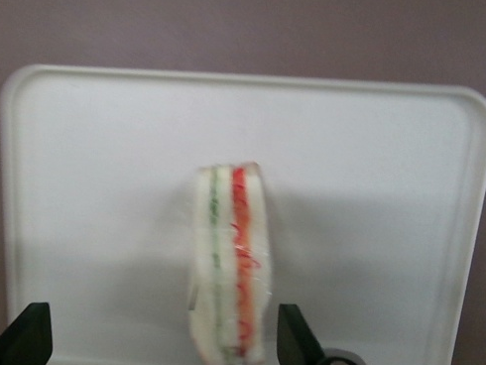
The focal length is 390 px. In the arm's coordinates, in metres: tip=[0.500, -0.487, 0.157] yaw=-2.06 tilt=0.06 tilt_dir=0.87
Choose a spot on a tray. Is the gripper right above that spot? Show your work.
Tray: at (375, 168)
Where the gripper would land: (190, 219)
Offset right in the picture ~ 0.147 m
Offset up in the picture ~ 0.042 m
Picture right, in the arm's axes = (cos(yaw), sin(yaw)) = (cos(-2.06), sin(-2.06)) = (-0.470, -0.883)
Picture up, in the arm's axes = (-sin(yaw), cos(yaw)) = (0.883, -0.470)
Move = offset right * picture right + offset up * picture up = 0.147 * (-0.470, -0.883) + 0.042 * (0.883, -0.470) = (-0.032, -0.150) m
Goal = tip + move = (0.500, -0.487) + (-0.032, -0.150) = (0.468, -0.637) m
Length of the move = sqrt((-0.032)**2 + (-0.150)**2) = 0.153 m
Lined up (within 0.02 m)? 0.153 >= 0.02, so no
